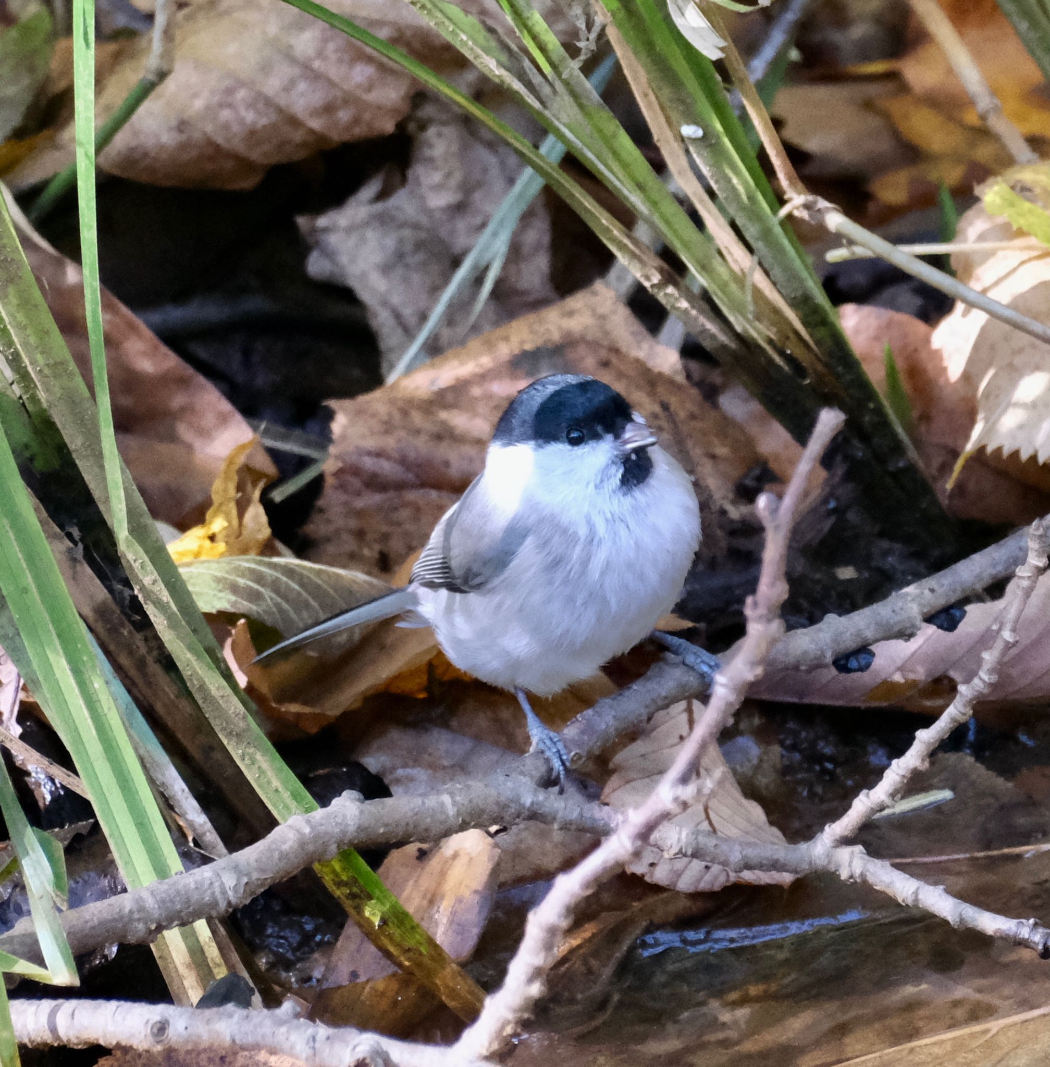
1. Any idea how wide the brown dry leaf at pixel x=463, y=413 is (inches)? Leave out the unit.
3.1
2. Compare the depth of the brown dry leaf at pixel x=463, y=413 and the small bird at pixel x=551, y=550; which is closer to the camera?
small bird
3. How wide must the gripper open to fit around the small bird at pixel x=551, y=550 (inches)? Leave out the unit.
2.1
